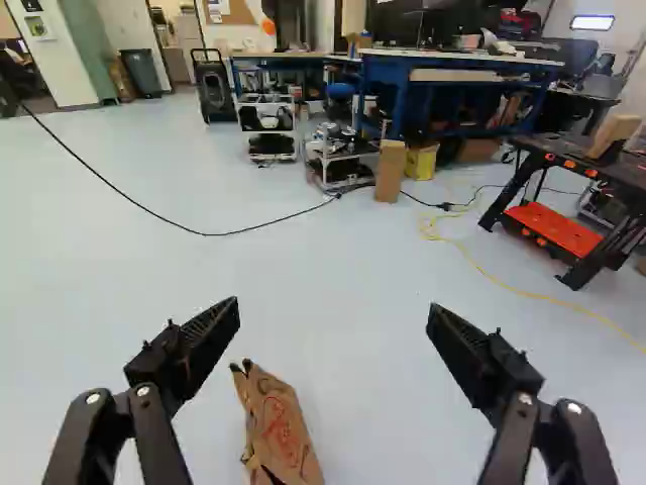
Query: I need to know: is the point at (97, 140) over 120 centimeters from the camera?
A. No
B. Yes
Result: B
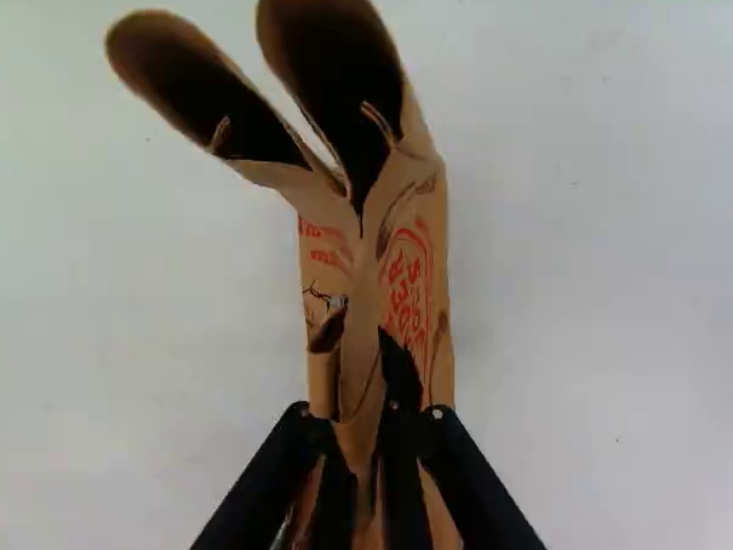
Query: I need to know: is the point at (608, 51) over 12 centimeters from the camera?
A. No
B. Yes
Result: B
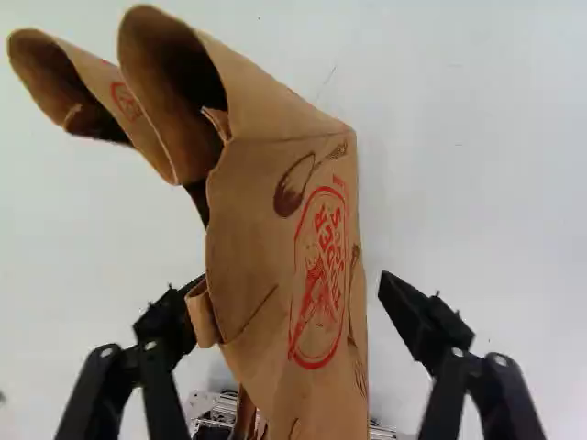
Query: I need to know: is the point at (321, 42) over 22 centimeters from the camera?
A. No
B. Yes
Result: B
